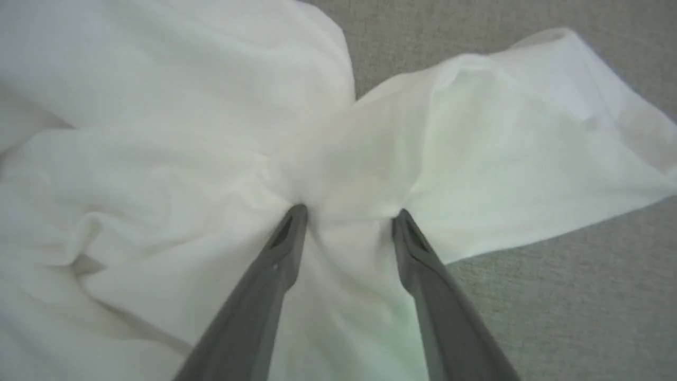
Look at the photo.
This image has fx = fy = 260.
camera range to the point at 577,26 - 10 cm
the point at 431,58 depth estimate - 10 cm
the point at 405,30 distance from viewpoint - 10 cm
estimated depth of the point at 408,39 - 10 cm
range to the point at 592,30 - 10 cm
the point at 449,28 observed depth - 10 cm
